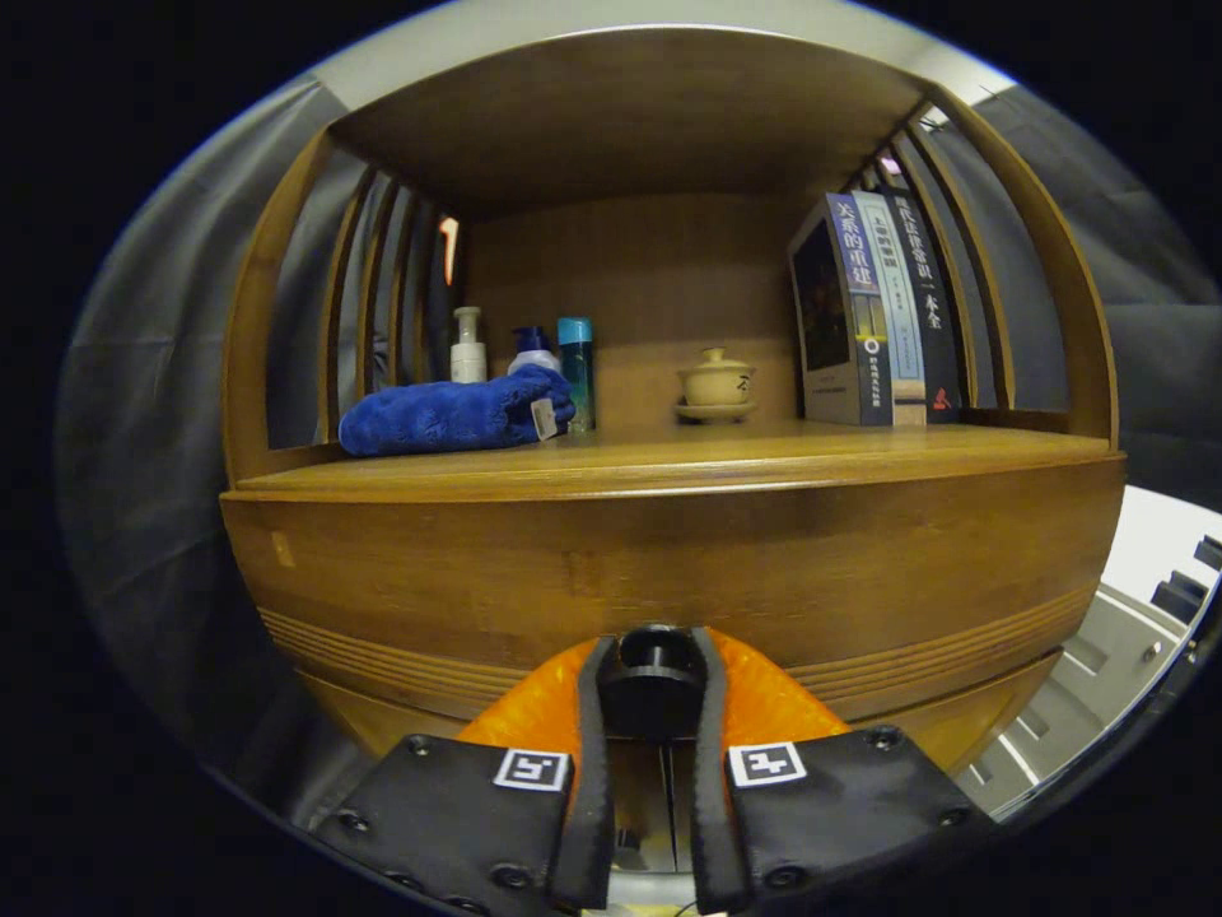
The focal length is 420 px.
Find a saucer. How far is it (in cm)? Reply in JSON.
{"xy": [702, 412], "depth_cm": 44.5}
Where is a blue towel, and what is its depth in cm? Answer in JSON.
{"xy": [442, 415], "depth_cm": 28.4}
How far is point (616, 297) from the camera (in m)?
0.524
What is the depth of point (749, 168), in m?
0.410
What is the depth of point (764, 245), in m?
0.495
